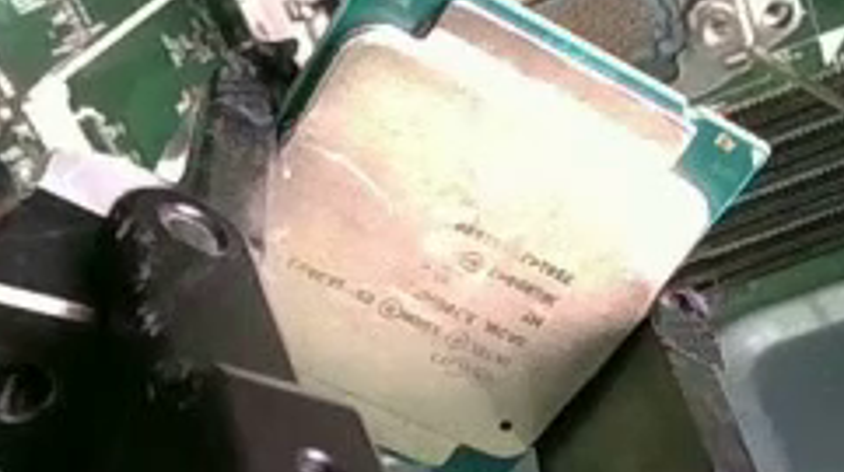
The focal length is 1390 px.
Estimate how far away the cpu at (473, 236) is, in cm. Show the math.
Real size: about 4.2 cm
Edge pixels: (281, 126), (630, 327)
Apparent size = sqrt((630 - 281)^2 + (327 - 126)^2) = 403 px
Depth = focal length * real size / apparent size = 1390 * 4.2 / 403 = 14.5 cm
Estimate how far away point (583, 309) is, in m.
0.144
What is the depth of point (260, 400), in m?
0.093
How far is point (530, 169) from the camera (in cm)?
14.0
